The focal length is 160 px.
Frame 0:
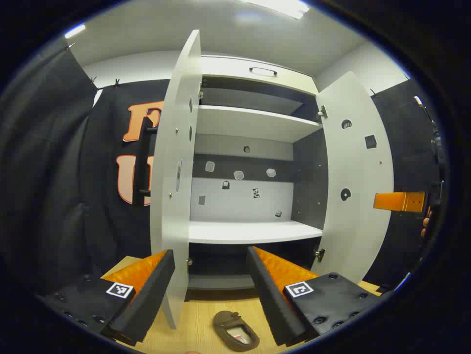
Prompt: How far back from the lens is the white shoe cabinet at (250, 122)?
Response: 60.3cm

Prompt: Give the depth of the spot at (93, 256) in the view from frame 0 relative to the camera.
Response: 60.4cm

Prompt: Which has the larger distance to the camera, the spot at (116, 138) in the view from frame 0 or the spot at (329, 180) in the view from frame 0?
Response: the spot at (116, 138) in the view from frame 0

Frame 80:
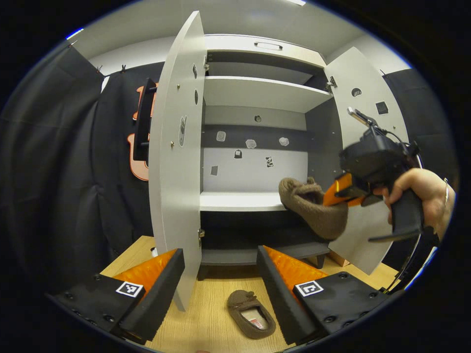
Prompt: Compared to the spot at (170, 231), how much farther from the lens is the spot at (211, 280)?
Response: 27.0cm

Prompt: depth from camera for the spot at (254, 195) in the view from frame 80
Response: 64.7cm

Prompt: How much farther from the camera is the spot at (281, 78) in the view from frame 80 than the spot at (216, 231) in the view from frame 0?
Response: 13.8cm

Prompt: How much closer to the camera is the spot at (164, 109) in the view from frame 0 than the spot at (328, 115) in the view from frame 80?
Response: 35.3cm

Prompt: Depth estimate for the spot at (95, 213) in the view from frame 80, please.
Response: 69.5cm

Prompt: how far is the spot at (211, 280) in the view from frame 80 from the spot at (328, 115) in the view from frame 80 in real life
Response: 86.9cm

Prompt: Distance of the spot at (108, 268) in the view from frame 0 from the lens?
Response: 65.9cm

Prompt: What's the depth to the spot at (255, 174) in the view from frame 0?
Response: 76.1cm

